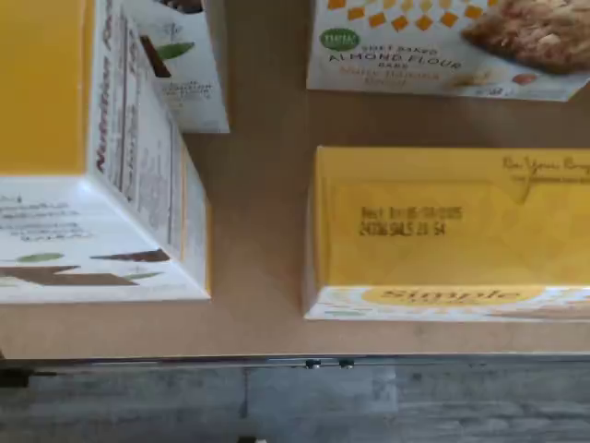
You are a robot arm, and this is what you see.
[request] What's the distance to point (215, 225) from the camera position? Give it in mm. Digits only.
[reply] 304
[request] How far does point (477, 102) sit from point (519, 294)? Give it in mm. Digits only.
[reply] 176
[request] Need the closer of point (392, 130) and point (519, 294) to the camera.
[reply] point (519, 294)
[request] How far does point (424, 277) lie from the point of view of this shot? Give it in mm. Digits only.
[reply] 166
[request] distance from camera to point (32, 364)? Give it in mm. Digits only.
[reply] 304
